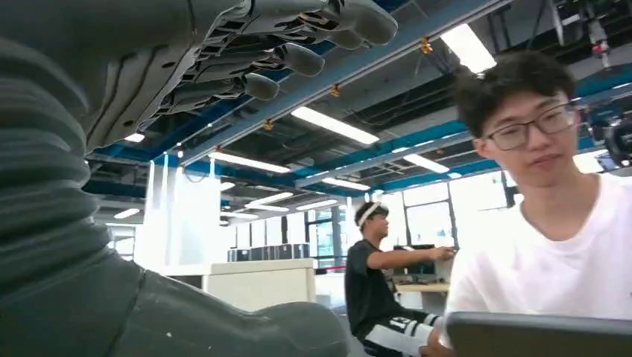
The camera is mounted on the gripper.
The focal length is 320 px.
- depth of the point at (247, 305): 46cm.
